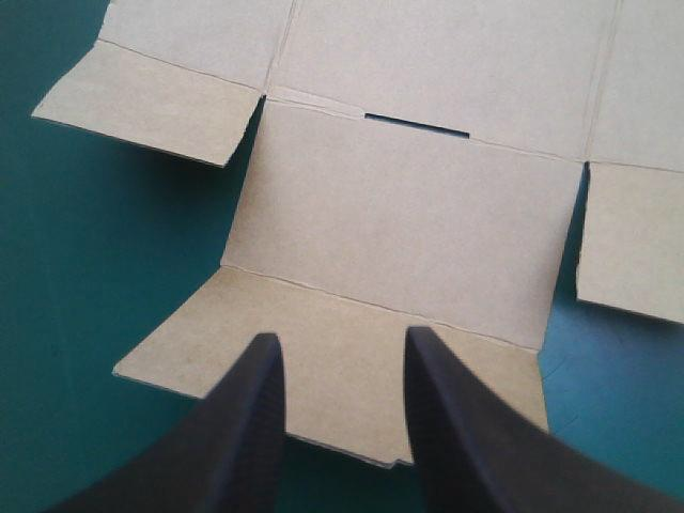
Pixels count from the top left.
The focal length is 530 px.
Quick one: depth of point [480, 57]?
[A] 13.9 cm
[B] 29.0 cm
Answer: B
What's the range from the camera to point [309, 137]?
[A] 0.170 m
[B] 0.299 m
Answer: B
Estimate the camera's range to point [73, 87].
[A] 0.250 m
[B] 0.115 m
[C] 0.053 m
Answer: A
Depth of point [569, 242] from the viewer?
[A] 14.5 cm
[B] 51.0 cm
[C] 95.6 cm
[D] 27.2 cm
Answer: D
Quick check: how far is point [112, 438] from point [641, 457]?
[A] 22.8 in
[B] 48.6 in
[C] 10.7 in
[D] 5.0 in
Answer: C
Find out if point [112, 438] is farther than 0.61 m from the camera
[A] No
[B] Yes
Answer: A
